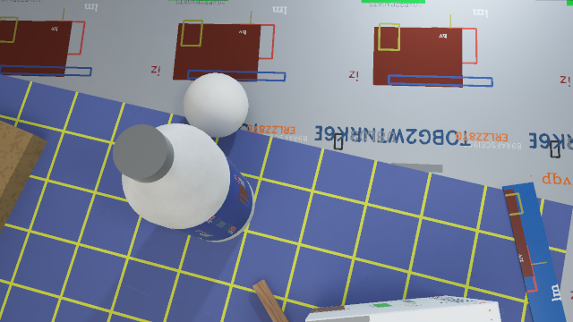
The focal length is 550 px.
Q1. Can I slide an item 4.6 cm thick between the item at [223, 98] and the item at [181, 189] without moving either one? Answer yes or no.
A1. no

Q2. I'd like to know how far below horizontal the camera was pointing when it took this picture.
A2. about 77°

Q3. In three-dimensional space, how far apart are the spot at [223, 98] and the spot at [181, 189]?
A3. about 15.2 cm

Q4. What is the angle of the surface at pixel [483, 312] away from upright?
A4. about 90°

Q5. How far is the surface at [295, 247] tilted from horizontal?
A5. about 0°

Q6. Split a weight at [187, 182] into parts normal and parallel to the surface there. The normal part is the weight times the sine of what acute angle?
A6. about 27°

